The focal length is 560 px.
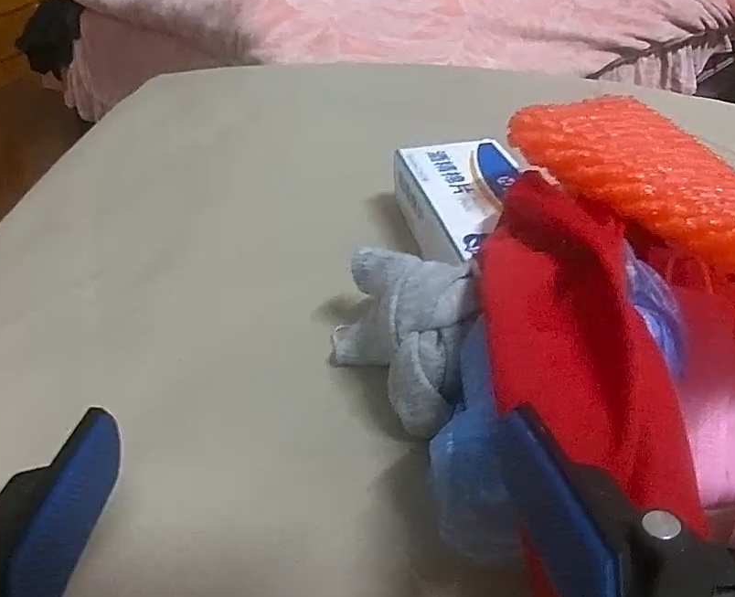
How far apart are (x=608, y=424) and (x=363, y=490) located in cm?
7.9

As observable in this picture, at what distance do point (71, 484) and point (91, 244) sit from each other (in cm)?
21.8

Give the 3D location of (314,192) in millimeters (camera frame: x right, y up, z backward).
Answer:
(-29, 58, -301)

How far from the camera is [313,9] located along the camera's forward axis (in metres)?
0.570

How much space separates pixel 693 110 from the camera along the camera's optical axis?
396 mm

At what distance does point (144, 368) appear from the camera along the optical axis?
0.207m

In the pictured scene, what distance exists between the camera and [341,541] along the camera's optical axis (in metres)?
0.154

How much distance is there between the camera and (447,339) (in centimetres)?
16.8

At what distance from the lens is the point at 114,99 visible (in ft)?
3.790

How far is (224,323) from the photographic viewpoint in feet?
0.741

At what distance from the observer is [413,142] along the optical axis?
1.123 ft

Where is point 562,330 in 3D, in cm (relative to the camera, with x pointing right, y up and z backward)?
(5.0, -0.9, -13.8)

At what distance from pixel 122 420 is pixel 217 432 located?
0.037m

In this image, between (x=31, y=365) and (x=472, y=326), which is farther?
(x=31, y=365)

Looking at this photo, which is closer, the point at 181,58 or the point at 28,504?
the point at 28,504

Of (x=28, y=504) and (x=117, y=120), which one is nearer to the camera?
(x=28, y=504)

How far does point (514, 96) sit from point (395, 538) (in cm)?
34.4

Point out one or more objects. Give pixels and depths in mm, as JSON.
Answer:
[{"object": "pink bed", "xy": [399, 3], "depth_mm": 612}, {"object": "beige table", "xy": [172, 279], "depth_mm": 248}, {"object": "red cloth", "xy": [572, 357], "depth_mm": 133}, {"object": "grey rag", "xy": [410, 324], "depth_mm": 173}]
